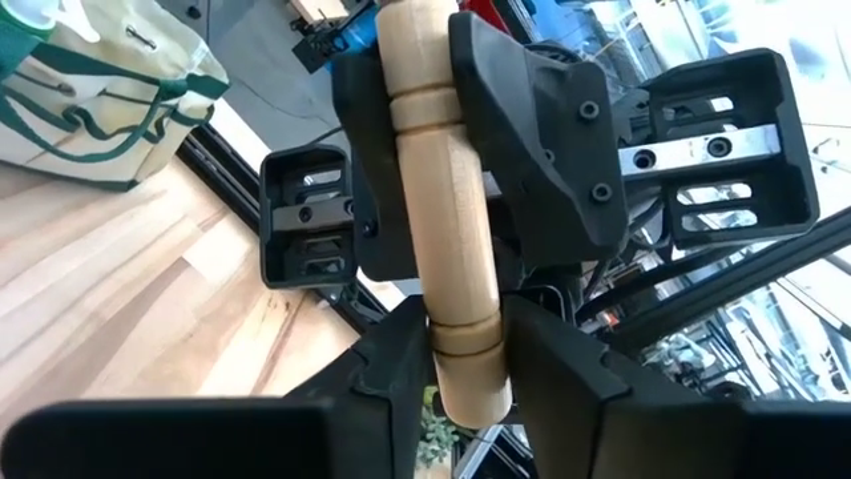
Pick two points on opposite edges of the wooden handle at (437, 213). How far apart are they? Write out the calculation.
True size ~ 1.7 cm
Edge pixels: (409, 218), (485, 207)
Apparent size = sqrt((485 - 409)**2 + (218 - 207)**2) = 77 px
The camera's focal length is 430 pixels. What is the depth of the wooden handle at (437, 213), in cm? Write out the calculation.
Depth = focal length * true size / apparent size = 430 * 1.7 / 77 = 9.5 cm
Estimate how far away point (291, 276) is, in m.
0.177
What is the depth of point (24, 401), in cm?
27.5
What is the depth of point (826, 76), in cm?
326.5
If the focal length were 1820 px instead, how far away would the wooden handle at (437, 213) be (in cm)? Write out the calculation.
Depth = focal length * true size / apparent size = 1820 * 1.7 / 77 = 40.2 cm
